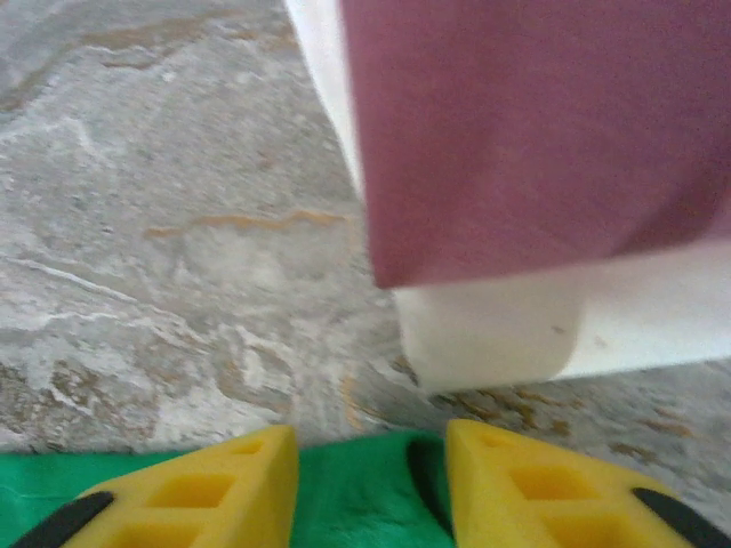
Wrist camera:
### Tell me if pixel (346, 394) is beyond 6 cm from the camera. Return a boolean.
true

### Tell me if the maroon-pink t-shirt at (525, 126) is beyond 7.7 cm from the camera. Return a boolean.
false

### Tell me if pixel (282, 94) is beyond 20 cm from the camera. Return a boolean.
false

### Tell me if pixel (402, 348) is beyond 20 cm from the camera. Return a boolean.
false

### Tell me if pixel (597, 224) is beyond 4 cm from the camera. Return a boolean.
true

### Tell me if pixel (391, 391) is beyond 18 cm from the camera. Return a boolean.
false

